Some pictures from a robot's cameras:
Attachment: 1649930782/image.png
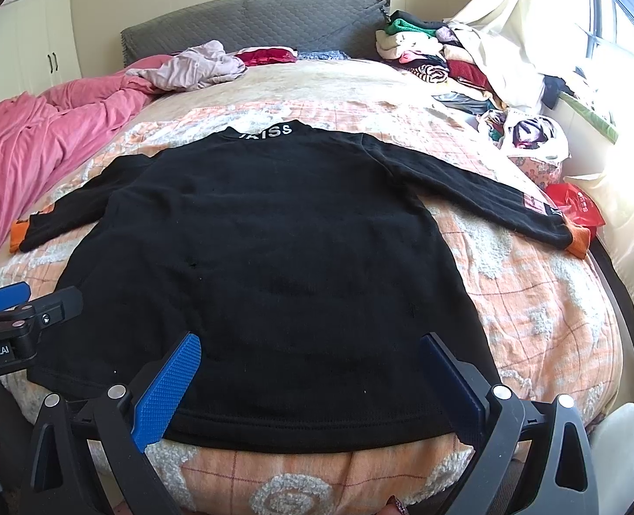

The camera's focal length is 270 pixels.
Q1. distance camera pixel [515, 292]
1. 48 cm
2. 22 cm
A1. 2

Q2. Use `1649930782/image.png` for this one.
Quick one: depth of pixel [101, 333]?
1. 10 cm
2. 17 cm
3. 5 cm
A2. 2

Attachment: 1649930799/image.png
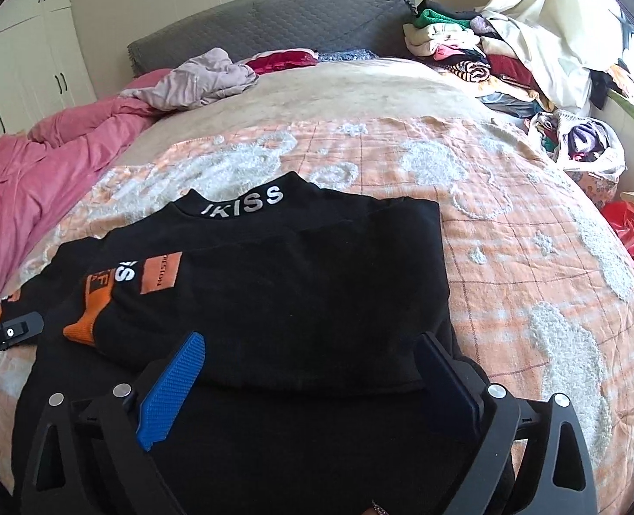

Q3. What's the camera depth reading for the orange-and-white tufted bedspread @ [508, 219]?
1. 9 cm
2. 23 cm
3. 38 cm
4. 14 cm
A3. 2

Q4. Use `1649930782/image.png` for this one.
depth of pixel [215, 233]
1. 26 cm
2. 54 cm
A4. 1

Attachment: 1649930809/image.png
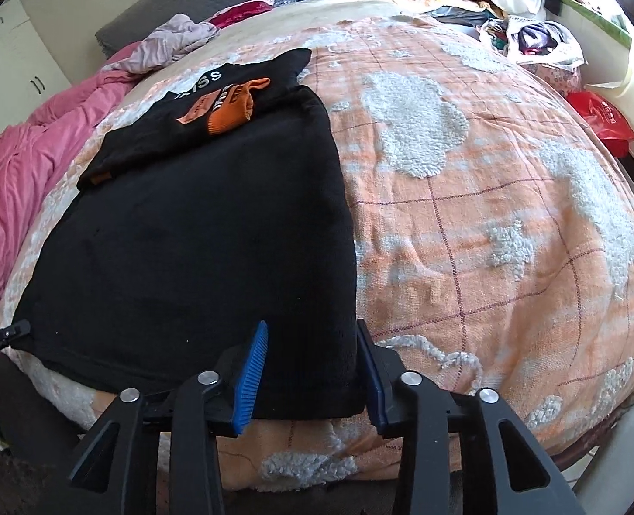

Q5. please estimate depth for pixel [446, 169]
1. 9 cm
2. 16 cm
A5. 2

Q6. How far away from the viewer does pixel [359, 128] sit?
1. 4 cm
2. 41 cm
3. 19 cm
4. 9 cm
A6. 3

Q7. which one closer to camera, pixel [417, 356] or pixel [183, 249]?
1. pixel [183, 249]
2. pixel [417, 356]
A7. 2

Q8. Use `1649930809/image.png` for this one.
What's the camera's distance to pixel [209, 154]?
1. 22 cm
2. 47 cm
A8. 1

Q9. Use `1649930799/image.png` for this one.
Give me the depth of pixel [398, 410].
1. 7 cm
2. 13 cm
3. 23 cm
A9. 2

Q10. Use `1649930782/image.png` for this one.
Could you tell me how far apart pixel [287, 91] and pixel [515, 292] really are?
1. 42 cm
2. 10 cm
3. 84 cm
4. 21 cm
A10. 3

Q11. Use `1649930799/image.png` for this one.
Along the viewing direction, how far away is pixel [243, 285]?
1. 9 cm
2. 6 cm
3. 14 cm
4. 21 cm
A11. 4

